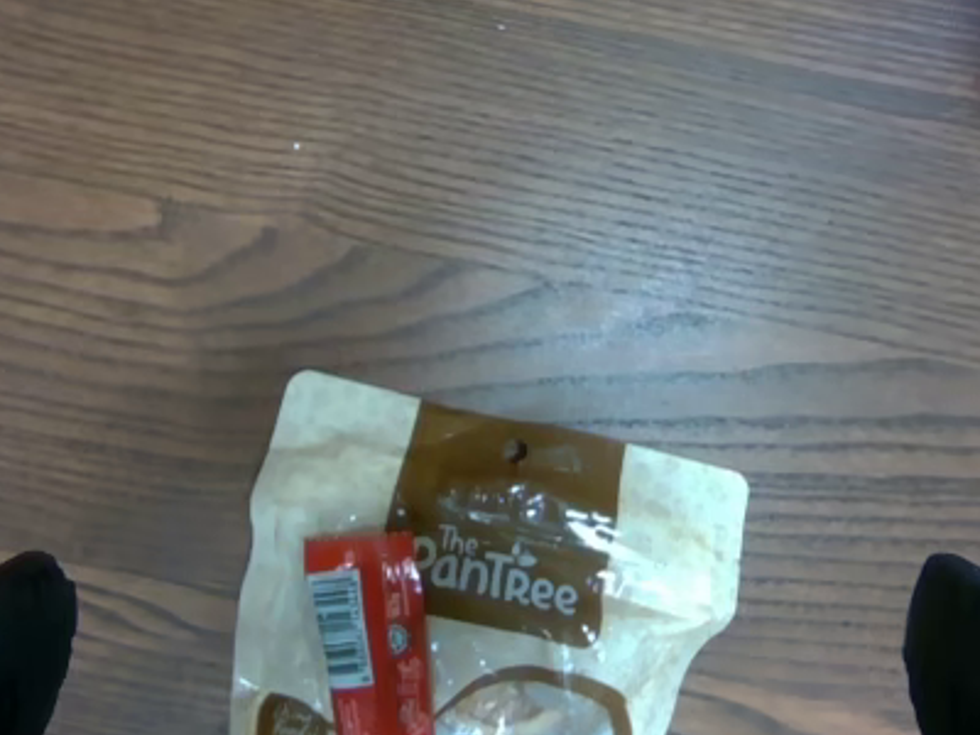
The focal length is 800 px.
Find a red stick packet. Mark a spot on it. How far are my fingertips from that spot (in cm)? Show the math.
Where the fingertips would meet: pixel (468, 600), depth ≈ 9.5 cm
Red stick packet: pixel (371, 640), depth ≈ 22.8 cm
Ahead = object depth - fingertip depth = 22.8 - 9.5 = 13.3 cm
Right of the fingertips ≈ -2.9 cm
Down from the fingertips ≈ 5.9 cm
Distance = √(ahead² + right² + down²) = √(13.3² + (-2.9)² + 5.9²) = 14.8 cm
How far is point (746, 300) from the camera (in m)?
0.271
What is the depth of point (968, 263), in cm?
27.4
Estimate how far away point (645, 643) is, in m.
0.243
